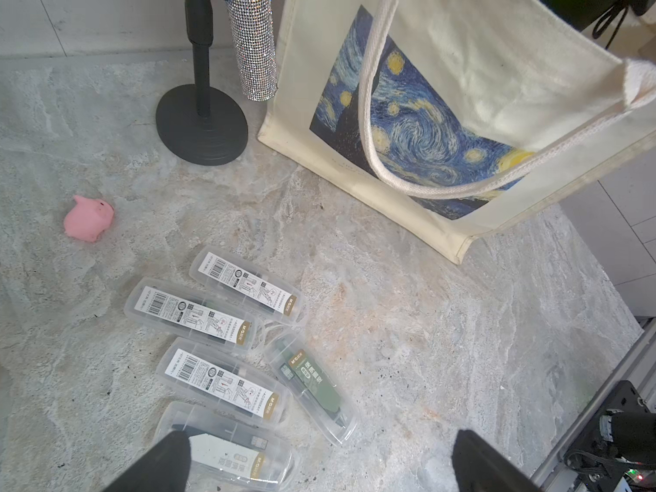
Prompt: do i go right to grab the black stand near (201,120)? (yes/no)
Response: no

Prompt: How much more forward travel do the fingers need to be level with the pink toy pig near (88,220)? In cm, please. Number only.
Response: 21.8

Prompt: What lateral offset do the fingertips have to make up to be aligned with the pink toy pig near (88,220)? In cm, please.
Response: left by 23.3

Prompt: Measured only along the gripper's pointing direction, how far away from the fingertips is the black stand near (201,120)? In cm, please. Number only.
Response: 35.1

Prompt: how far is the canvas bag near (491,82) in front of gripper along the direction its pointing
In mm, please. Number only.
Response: 190

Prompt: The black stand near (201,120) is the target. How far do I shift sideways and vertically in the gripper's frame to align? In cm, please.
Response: left by 15.6; up by 8.4

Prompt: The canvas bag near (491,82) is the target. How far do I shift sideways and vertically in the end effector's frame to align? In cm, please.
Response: right by 12.4; up by 10.9

